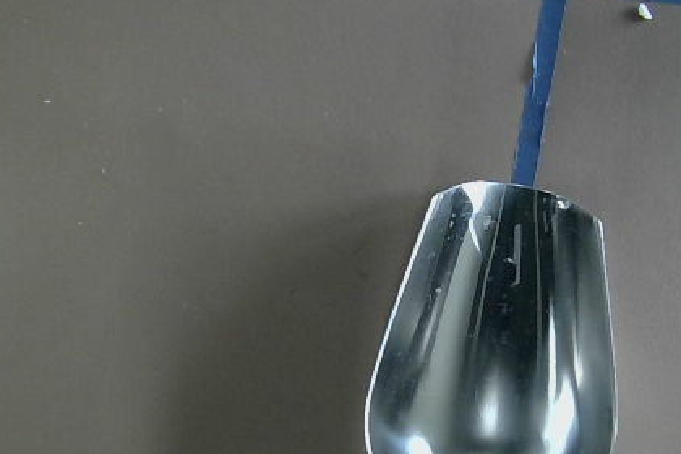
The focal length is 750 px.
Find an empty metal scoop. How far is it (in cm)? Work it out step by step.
Pixel: (495, 394)
Edge pixels: (368, 441), (612, 441)
Span in the image = 612 - 368 = 244 px
Real span ~ 9.8 cm
Distance from the camera = focal length * real span / span in the image = 750 * 9.8 / 244 = 30.1 cm
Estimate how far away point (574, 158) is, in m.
0.322
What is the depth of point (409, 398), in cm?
30.9
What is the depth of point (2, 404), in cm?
34.3
